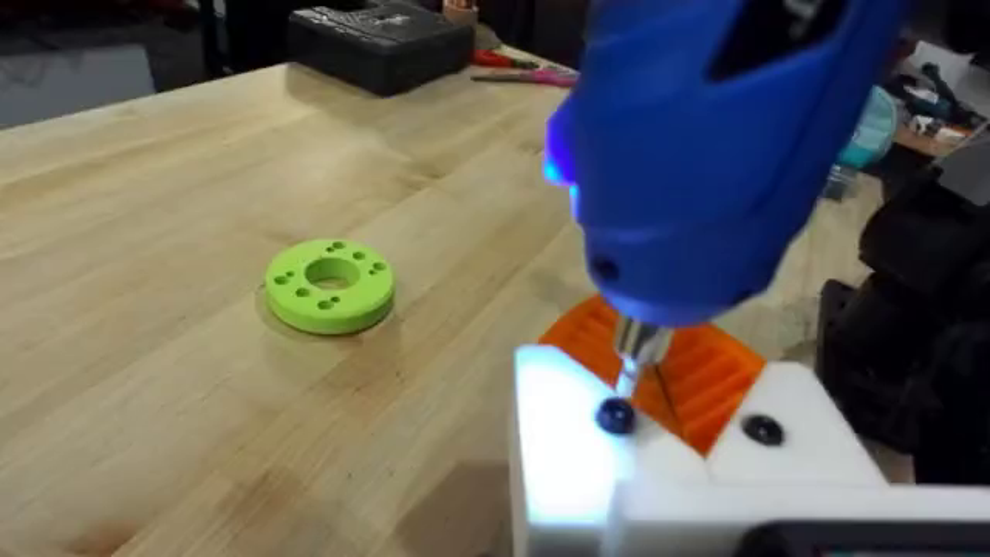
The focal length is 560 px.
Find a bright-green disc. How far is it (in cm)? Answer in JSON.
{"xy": [328, 277], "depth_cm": 41.8}
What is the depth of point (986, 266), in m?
0.353
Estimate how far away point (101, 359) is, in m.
0.331
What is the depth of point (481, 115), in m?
0.737
